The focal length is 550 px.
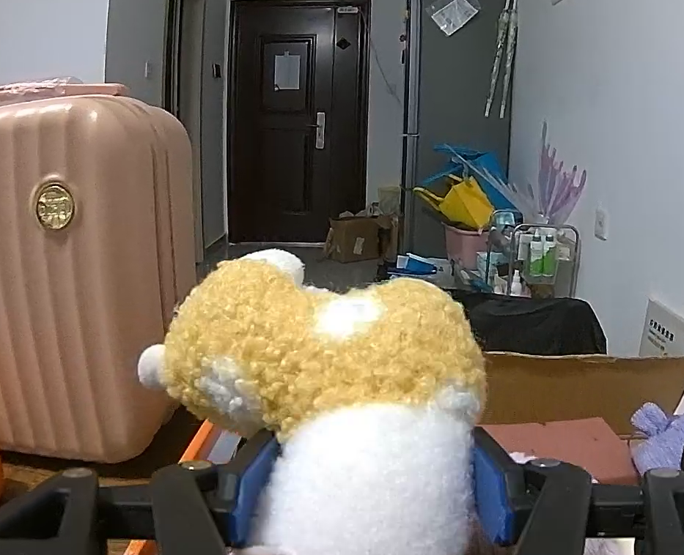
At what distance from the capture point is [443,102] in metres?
2.713

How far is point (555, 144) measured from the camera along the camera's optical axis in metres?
2.064

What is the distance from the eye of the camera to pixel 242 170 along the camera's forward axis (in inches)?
180.25

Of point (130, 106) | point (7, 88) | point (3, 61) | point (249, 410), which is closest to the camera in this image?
point (249, 410)

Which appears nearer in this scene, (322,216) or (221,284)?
(221,284)

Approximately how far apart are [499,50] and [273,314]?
287.8cm

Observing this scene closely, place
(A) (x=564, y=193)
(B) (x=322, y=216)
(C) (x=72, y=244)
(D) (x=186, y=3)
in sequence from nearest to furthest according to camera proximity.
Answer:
(C) (x=72, y=244) → (A) (x=564, y=193) → (D) (x=186, y=3) → (B) (x=322, y=216)

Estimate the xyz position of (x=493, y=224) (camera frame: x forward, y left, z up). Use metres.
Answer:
(2.152, -0.610, 0.218)

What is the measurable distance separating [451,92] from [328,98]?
193.3cm

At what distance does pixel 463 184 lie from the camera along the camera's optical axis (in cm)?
246.3

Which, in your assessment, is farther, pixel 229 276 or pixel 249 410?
pixel 229 276

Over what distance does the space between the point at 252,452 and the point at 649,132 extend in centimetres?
152.5

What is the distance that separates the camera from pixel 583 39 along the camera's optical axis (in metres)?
1.704

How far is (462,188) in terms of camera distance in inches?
96.73

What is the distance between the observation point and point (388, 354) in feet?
0.450

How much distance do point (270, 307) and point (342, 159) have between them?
451.6 centimetres

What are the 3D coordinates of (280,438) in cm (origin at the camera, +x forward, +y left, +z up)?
(13.3, 1.6, -4.0)

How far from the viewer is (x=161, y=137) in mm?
327

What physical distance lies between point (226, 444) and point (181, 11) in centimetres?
384.4

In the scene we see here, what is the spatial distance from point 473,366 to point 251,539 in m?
0.073

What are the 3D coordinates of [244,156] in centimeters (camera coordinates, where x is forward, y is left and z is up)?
(455.2, 83.4, 103.4)

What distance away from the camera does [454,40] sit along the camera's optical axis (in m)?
2.626

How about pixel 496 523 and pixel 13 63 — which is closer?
pixel 496 523
